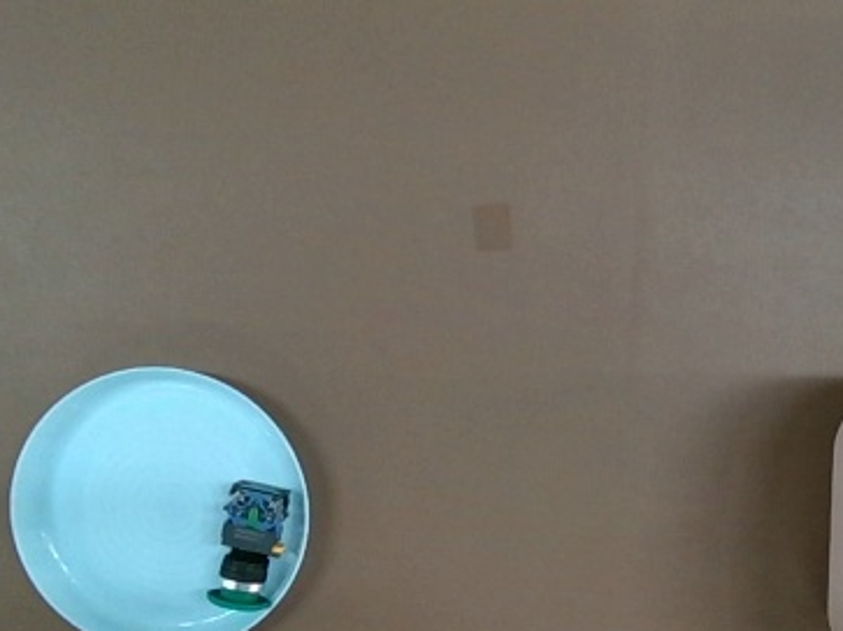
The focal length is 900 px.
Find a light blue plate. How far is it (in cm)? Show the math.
Location: (126, 469)
Edges: (10, 511), (307, 511)
Size in the image = 307 - 10 = 297 px
Real size ≈ 18.4 cm
Depth = focal length × real size / size in the image = 900 × 18.4 / 297 = 55.8 cm
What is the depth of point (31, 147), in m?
0.551
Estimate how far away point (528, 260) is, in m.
0.577
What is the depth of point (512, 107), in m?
0.565
